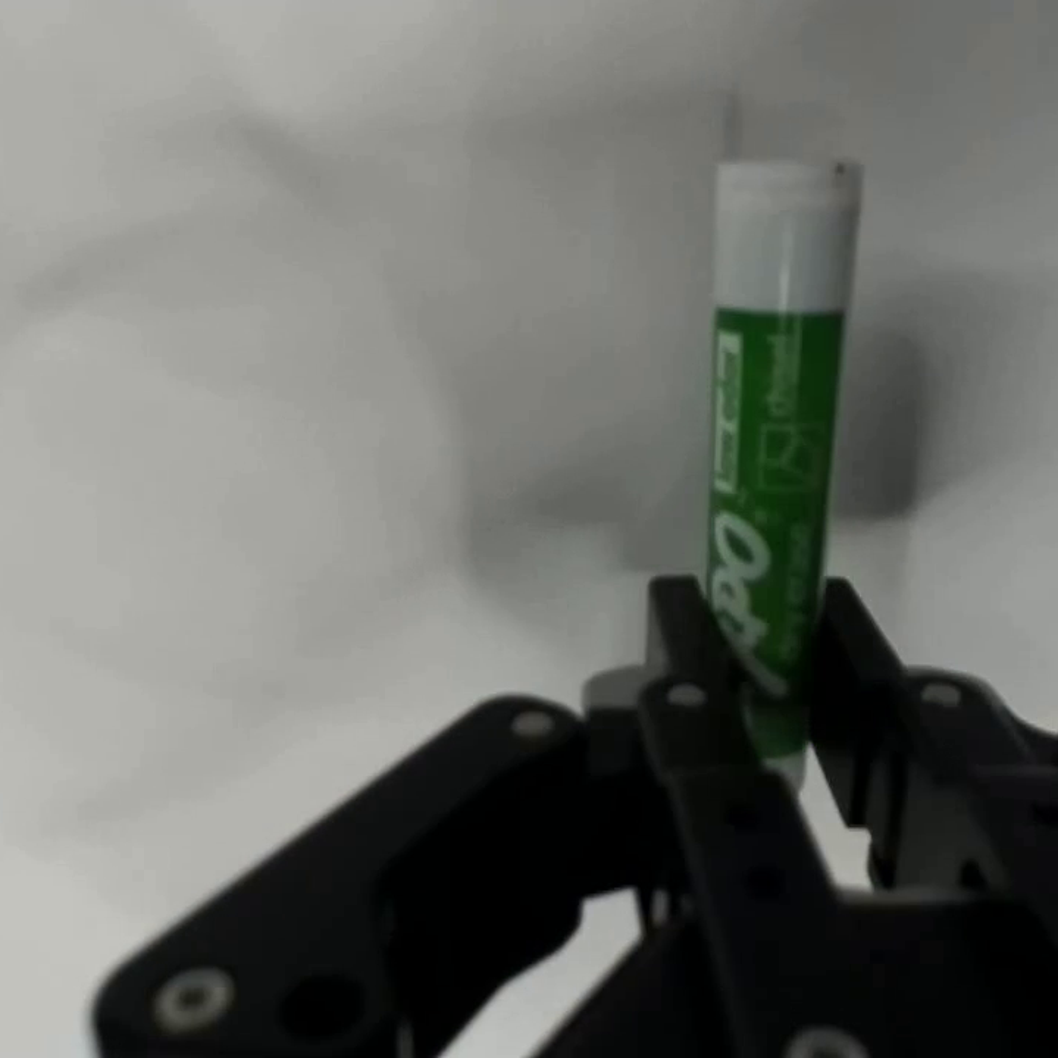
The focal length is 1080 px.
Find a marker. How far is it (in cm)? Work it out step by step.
Location: (778, 413)
Edges: (710, 471), (830, 478)
Span in the image = √((830 - 710)² + (478 - 471)²) = 120 px
Actual span ≈ 1.6 cm
Depth = focal length × actual span / span in the image = 1080 × 1.6 / 120 = 14.4 cm
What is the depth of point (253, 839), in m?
0.216
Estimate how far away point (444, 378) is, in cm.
18.2
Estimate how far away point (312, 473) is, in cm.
18.8
